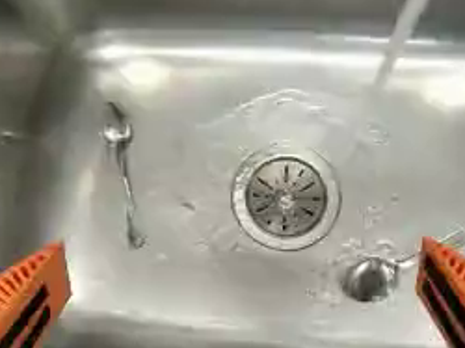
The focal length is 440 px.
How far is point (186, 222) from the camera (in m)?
0.444
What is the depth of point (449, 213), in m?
0.419
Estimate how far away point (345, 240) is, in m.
0.430
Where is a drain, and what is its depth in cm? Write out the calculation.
Pixel: (285, 198)
Opposite edges: (233, 200), (339, 200)
Apparent size = 339 - 233 = 106 px
Real size ≈ 10.7 cm
Depth = focal length × real size / apparent size = 440 × 10.7 / 106 = 44.4 cm
